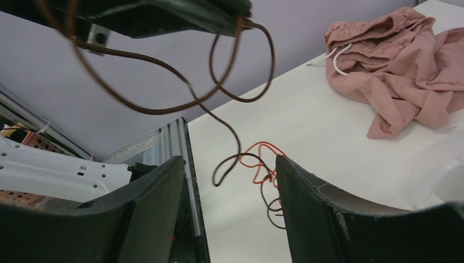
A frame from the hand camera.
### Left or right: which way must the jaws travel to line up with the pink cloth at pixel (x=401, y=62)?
Right.

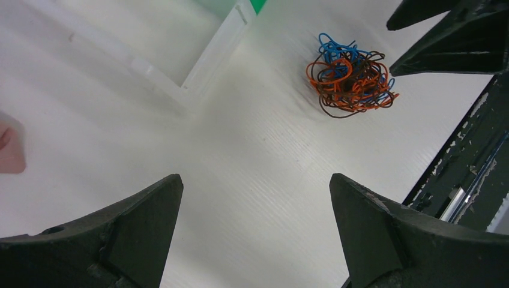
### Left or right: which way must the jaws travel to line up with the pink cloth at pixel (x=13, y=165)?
Left.

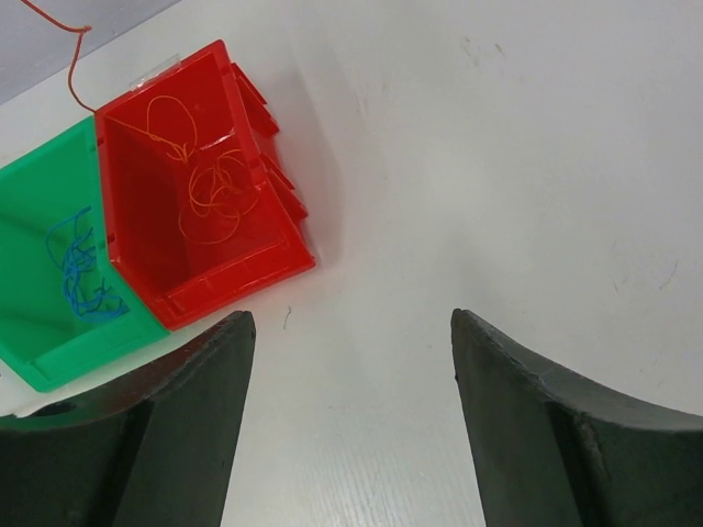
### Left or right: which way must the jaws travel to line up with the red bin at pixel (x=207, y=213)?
Left.

